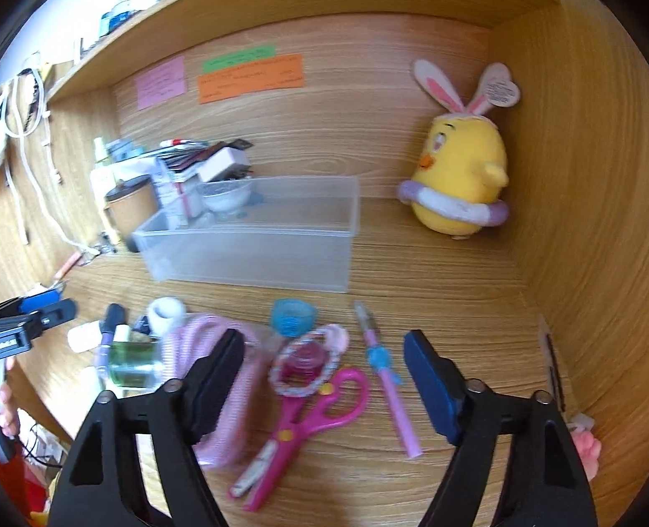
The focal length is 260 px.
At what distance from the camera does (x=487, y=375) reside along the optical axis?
168 mm

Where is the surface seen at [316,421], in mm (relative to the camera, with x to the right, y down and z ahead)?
(-5, 105, 148)

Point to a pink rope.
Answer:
(245,392)

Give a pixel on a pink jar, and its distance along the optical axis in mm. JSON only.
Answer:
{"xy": [305, 361], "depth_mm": 183}

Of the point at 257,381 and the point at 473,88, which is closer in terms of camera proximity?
the point at 257,381

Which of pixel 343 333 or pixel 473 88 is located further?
pixel 473 88

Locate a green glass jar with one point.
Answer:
(134, 363)

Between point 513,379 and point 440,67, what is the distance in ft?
1.433

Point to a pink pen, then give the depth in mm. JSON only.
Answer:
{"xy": [388, 379], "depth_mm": 174}

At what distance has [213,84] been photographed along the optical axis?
363 mm

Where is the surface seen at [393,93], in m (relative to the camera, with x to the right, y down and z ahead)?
(0.113, -0.279, 0.342)

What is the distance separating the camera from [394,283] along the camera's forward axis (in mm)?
272

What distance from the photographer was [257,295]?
10.50 inches

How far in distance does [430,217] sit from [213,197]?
332 mm

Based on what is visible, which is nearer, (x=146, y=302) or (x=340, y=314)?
(x=340, y=314)

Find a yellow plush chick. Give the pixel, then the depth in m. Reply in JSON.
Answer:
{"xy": [457, 175], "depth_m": 0.265}

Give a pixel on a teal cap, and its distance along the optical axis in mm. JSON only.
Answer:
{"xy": [292, 317], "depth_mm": 203}

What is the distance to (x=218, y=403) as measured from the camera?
2.92 inches

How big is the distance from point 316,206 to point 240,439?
1.030ft

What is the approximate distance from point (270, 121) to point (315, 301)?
33.8cm

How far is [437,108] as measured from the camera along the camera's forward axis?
1.121 feet

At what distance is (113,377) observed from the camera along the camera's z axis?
0.446 feet

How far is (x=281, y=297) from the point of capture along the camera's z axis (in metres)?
0.263
